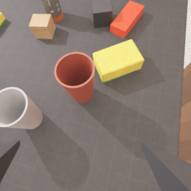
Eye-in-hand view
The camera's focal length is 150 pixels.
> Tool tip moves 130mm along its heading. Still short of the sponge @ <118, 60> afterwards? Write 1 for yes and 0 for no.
1
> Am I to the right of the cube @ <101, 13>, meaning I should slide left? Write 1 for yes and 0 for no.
0
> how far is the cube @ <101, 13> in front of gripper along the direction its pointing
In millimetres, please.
The cube @ <101, 13> is 289mm ahead.
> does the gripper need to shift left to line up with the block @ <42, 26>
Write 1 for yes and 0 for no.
1
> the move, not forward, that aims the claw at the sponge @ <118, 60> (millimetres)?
The offset is 73mm to the right and 56mm up.
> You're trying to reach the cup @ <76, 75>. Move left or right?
Left, judging by the image.
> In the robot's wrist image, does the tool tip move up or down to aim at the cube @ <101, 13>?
Move the hand up.
